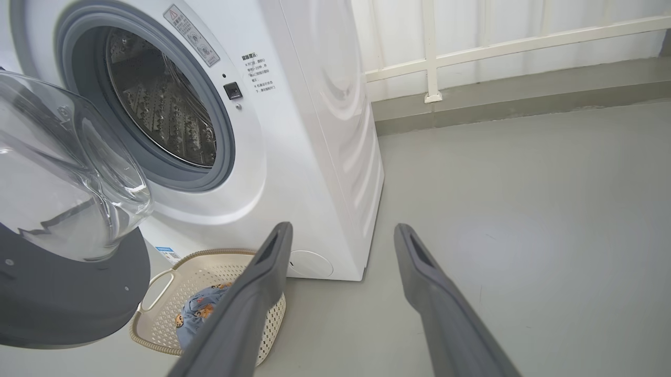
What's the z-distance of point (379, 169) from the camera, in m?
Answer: About 0.790 meters.
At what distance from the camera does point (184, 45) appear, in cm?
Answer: 33.5 centimeters.
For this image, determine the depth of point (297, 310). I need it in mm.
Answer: The depth is 569 millimeters.
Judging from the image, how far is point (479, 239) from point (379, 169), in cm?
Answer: It's about 32.9 centimeters.
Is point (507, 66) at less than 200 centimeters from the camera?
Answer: yes
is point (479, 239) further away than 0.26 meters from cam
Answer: yes
